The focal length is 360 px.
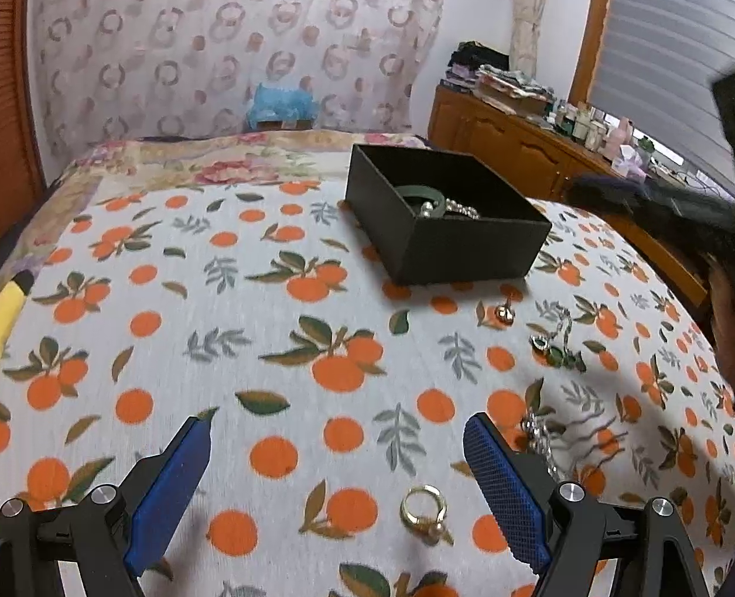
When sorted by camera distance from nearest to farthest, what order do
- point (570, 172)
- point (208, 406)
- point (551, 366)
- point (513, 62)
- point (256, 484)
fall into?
point (256, 484), point (208, 406), point (551, 366), point (570, 172), point (513, 62)

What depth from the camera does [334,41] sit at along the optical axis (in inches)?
65.89

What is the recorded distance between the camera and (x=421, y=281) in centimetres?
25.3

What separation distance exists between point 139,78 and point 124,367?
2.03 meters

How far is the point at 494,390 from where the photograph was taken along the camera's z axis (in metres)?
0.20

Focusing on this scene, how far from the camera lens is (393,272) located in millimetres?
248

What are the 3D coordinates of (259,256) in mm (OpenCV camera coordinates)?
(-77, -31, 249)

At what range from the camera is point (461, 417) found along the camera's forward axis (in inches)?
7.13

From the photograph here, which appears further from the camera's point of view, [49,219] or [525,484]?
[49,219]

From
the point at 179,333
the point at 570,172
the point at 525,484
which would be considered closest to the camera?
the point at 525,484

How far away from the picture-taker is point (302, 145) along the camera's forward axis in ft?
4.10

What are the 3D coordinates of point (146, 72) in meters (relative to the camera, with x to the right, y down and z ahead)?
(-1.137, -1.244, 1.373)

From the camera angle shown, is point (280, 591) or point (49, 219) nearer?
point (280, 591)

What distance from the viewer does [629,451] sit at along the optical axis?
0.18m

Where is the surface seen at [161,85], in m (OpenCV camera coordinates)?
(-1.072, -1.185, 1.466)

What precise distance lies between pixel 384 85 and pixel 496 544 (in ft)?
7.45

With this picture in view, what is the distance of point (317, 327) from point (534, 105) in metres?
1.94

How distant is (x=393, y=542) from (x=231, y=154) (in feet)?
4.18

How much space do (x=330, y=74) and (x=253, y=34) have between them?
50.7 centimetres

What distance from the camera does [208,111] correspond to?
5.526ft

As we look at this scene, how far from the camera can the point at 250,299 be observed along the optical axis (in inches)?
8.52

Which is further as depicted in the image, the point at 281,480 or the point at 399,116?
the point at 399,116

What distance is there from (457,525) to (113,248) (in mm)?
296
